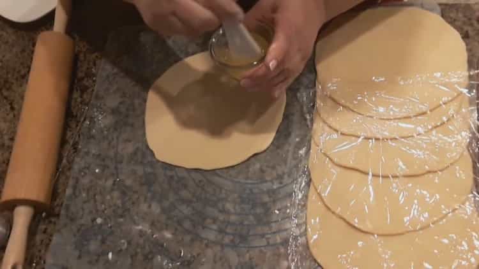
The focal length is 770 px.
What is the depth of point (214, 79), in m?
1.099
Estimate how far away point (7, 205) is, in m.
1.022
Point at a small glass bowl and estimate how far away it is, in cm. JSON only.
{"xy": [223, 45], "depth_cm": 105.3}
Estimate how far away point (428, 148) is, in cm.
100.4
